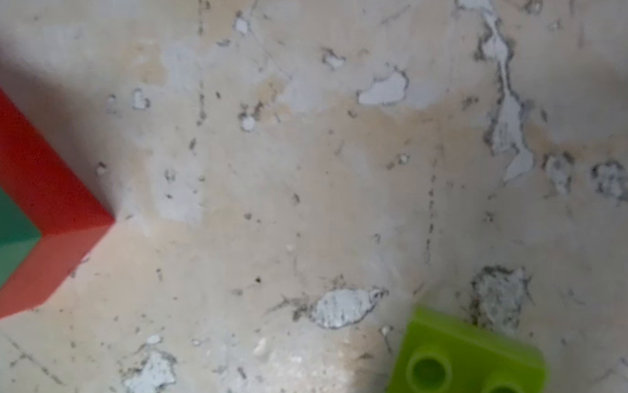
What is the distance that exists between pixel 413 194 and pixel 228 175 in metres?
0.042

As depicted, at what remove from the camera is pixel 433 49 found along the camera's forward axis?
95 millimetres

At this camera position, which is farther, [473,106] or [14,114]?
[14,114]

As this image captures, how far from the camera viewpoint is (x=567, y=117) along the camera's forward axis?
0.088 meters

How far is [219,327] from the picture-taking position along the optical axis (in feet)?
0.383

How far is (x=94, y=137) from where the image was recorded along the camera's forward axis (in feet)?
0.400

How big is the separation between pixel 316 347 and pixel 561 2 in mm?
86

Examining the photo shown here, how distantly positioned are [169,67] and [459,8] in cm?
6.4

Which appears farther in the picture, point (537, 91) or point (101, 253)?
point (101, 253)

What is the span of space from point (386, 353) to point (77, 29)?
3.78 inches

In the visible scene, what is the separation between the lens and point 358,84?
0.331 feet

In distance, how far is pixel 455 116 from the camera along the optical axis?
9.5cm

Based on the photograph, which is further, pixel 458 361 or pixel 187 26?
pixel 187 26

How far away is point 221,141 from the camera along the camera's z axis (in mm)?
112

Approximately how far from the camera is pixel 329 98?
0.103 metres

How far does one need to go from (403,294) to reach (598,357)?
0.150 ft

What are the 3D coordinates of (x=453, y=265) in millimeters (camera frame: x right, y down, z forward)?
(31, 14, 97)

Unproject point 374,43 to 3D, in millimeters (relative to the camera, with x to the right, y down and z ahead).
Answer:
(13, -29, 99)

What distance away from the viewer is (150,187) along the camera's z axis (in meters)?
0.119

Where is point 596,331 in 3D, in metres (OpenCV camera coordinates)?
(0.062, 0.027, 0.088)

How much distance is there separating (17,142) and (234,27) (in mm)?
53
